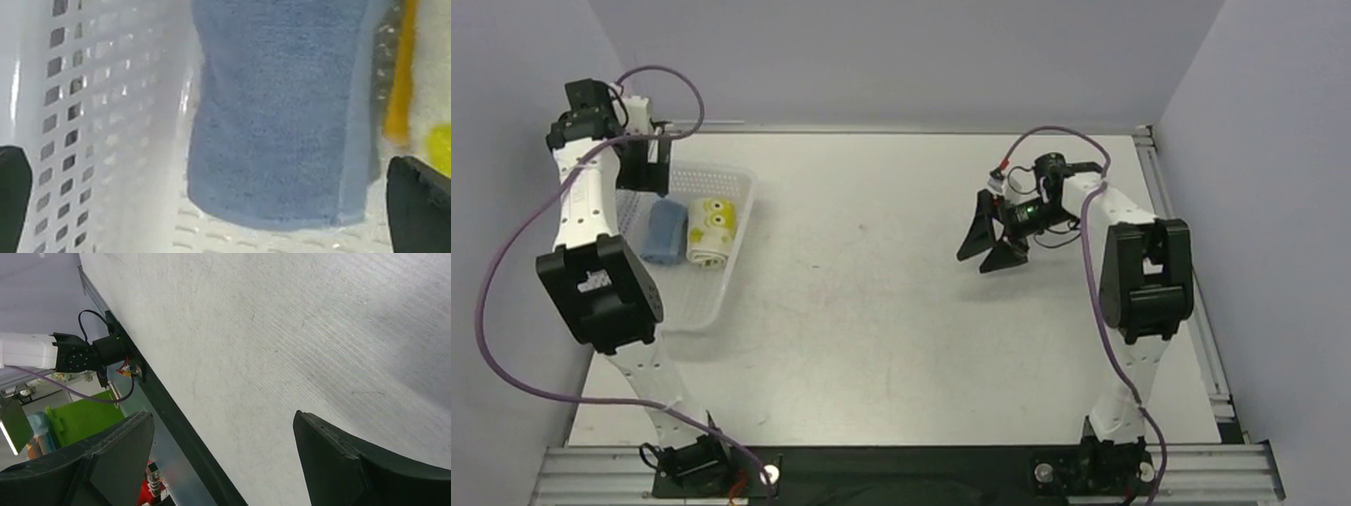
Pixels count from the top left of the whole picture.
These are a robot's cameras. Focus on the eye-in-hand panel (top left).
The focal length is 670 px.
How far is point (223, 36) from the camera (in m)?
0.244
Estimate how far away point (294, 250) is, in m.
0.326
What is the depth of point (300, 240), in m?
0.324
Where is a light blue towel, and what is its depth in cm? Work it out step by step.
Pixel: (282, 58)
Edges: (204, 57), (391, 57)
Apparent span = 391 − 204 = 187 px
True span ≈ 7.1 cm
Distance = focal length × true span / apparent span = 670 × 7.1 / 187 = 25.4 cm
